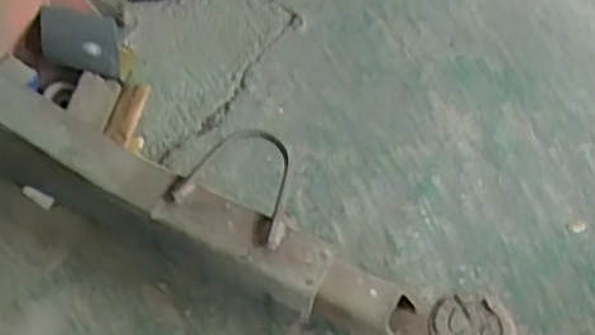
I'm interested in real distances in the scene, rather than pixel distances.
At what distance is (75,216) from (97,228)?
0.05 metres

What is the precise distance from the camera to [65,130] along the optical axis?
127.1 centimetres

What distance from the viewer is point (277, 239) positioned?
1.22m

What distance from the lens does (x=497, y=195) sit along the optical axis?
55.45 inches

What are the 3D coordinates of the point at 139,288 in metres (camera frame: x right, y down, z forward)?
(-0.258, 0.198, 1.301)

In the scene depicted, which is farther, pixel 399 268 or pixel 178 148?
pixel 178 148

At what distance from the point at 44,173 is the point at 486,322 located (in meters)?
0.74

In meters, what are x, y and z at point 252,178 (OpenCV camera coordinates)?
(-0.080, 0.020, 1.407)

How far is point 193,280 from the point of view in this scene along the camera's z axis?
4.239 feet

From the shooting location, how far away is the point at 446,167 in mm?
1478

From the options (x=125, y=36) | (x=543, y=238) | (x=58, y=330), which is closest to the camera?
(x=58, y=330)

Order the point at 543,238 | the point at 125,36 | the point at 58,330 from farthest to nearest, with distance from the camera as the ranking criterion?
the point at 125,36
the point at 543,238
the point at 58,330

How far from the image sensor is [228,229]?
48.93 inches

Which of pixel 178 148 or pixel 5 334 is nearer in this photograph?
pixel 5 334

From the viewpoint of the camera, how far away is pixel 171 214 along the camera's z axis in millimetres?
1256

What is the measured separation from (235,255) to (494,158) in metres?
0.53

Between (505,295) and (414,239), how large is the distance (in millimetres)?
171

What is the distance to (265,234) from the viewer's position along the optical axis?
1.23 m

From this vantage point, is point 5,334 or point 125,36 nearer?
point 5,334

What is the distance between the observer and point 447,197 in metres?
1.44

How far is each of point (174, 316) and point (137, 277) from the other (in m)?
0.09

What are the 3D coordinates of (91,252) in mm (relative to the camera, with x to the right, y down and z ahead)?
(-343, 141, 1322)

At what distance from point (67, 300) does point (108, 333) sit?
86 mm
